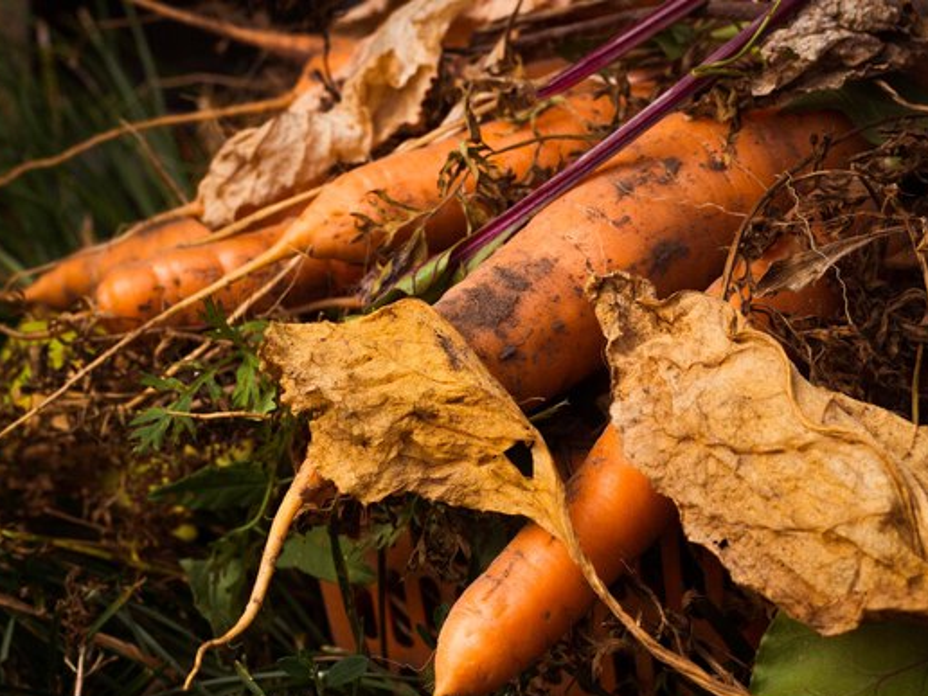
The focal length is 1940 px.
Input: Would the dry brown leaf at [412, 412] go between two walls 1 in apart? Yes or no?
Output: no
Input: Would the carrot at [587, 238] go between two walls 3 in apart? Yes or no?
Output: yes
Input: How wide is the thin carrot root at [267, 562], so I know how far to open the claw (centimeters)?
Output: approximately 0.5 cm
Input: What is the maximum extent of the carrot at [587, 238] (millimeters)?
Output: approximately 289 mm
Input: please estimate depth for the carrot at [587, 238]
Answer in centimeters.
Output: approximately 65.3 cm
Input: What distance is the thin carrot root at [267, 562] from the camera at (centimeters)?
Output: approximately 59.3 cm
